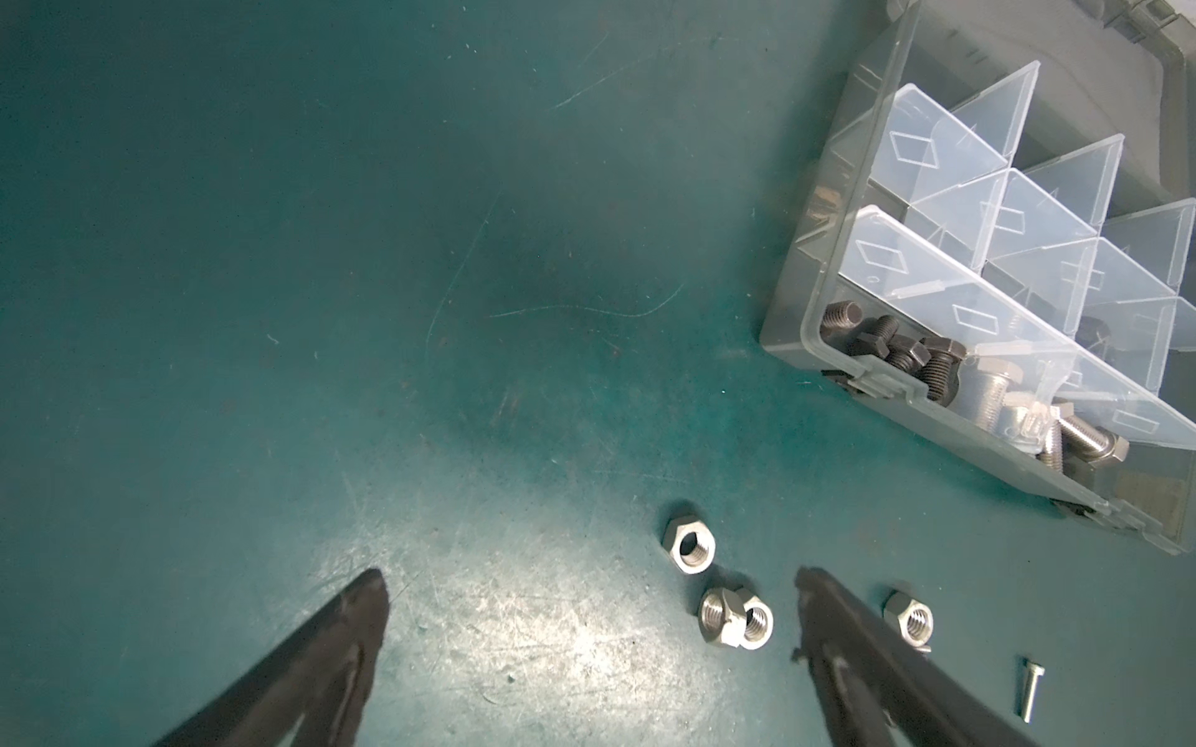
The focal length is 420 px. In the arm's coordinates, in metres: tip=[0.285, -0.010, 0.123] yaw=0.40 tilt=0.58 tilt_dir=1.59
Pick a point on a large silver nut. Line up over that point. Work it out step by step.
Large silver nut: pixel (687, 527)
Going straight down, the gripper lands at: (530, 489)
Error right in the picture ≈ 0.079 m
Error up in the picture ≈ -0.020 m
Picture right, in the arm's axes = (cos(yaw), sin(yaw)) = (cos(0.40), sin(0.40)) = (0.921, 0.389)
Picture up, in the arm's axes = (-sin(yaw), cos(yaw)) = (-0.389, 0.921)
Move = error right * picture right + error up * picture up = 0.079 * (0.921, 0.389) + (-0.020) * (-0.389, 0.921) = (0.081, 0.012) m
Target = tip + move = (0.285, -0.010) + (0.081, 0.012) = (0.366, 0.002) m
Length of the move = sqrt(0.081^2 + 0.012^2) = 0.082 m
Lined up before moving (within 0.02 m)? 0.082 >= 0.02, so no
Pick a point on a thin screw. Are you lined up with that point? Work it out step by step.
Thin screw: pixel (1036, 670)
Going straight down, the gripper lands at: (530, 489)
Error right in the picture ≈ 0.333 m
Error up in the picture ≈ -0.130 m
Picture right, in the arm's axes = (cos(yaw), sin(yaw)) = (cos(0.40), sin(0.40)) = (0.921, 0.389)
Picture up, in the arm's axes = (-sin(yaw), cos(yaw)) = (-0.389, 0.921)
Move = error right * picture right + error up * picture up = 0.333 * (0.921, 0.389) + (-0.130) * (-0.389, 0.921) = (0.357, 0.010) m
Target = tip + move = (0.285, -0.010) + (0.357, 0.010) = (0.642, 0.000) m
Length of the move = sqrt(0.357^2 + 0.010^2) = 0.357 m
Lined up (within 0.02 m)? 0.357 >= 0.02, so no
